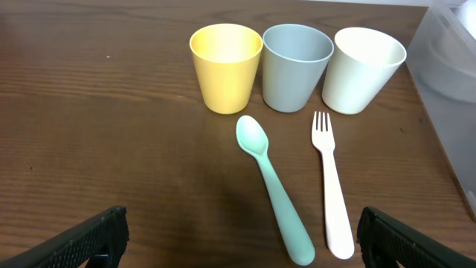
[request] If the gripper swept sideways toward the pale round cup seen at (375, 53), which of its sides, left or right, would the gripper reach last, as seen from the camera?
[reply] right
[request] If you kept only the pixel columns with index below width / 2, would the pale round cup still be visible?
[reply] no
